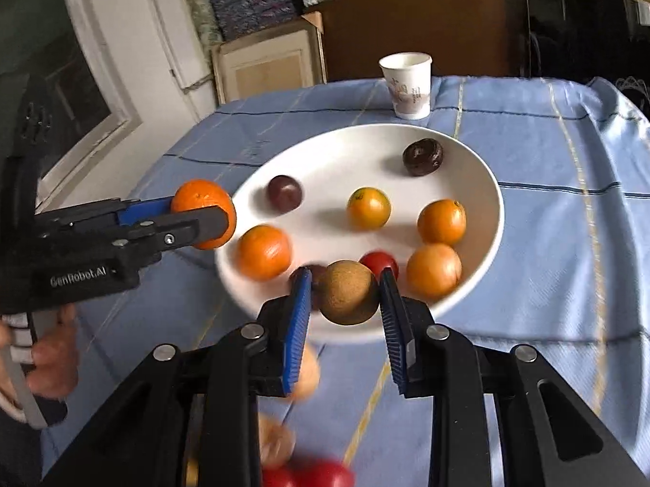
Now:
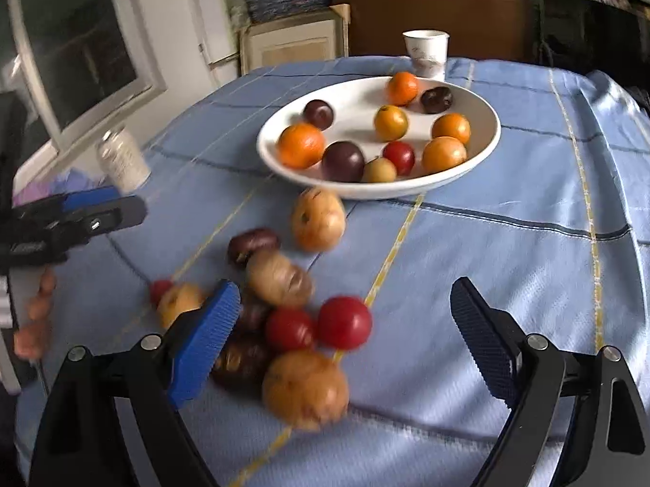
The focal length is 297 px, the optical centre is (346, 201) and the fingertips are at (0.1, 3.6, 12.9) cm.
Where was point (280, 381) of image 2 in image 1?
out of view
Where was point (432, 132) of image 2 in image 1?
[419, 226]
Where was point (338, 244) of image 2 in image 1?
[314, 388]
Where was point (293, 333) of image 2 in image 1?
out of view
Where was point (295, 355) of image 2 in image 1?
out of view
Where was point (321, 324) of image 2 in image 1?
[304, 484]
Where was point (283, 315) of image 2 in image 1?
[267, 474]
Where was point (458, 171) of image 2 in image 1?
[454, 299]
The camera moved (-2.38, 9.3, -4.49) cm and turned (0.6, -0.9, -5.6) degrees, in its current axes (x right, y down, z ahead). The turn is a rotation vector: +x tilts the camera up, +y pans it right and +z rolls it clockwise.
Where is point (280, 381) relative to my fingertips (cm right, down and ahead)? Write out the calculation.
In image 1: out of view, so can't triangulate
Depth ~ 11.9 cm
Right of the camera ~ -3.1 cm
Down from the camera ~ 8.5 cm
Offset = (right, down, depth) - fingertips = (-3.1, 8.5, 11.9) - (0.1, 3.6, 12.9) = (-3.2, 4.9, -1.0) cm
Between the fingers? no
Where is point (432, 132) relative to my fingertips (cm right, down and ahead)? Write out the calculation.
In image 1: (419, 226)
Lens distortion: small
Without the rotation = (419, 226) rotated by (-0.6, 0.9, 5.6) degrees = (421, 237)
Parallax in y = 237 - 132 = 105 px
Pixels from centre = 237 - 201 = 36 px
Depth = (focal length * move down - pixels from centre * move ahead) / parallax = (297 * 9.3 - 36 * (-4.49)) / 105 = (2762.1 - (-161.64)) / 105 = 2923.74 / 105 = 27.8 cm
Right of the camera ~ 8.5 cm
Down from the camera ~ -6.8 cm
Offset = (right, down, depth) - fingertips = (8.5, -6.8, 27.8) - (0.1, 3.6, 12.9) = (8.4, -10.4, 14.9) cm
Between the fingers? no
